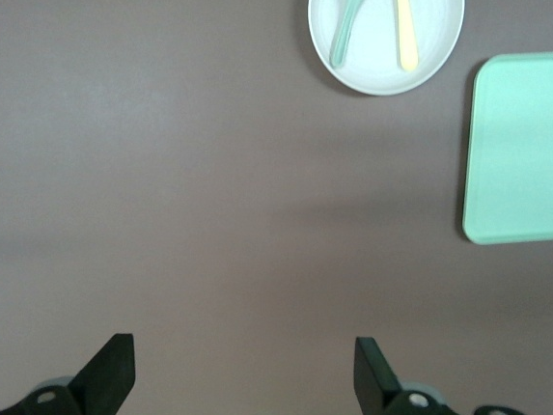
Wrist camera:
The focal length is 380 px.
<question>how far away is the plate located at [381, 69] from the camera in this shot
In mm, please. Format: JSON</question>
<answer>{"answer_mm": 508}</answer>
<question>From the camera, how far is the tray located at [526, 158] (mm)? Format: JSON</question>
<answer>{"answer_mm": 551}</answer>
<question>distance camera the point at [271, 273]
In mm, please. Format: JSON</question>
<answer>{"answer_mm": 559}</answer>
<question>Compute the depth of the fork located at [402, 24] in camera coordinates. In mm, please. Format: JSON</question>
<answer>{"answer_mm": 495}</answer>
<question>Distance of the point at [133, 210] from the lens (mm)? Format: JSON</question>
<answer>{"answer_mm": 521}</answer>
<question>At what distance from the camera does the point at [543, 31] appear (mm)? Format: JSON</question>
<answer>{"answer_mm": 517}</answer>
